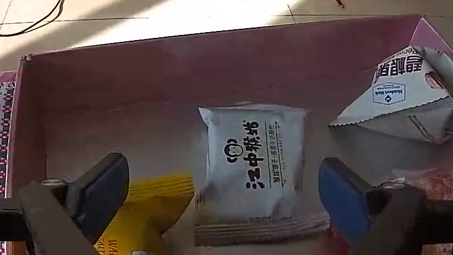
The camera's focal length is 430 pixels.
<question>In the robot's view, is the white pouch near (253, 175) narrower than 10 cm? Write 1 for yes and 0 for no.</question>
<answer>1</answer>
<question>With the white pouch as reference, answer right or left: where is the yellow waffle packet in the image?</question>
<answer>left</answer>
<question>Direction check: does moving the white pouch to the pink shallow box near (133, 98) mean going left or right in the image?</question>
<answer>left</answer>
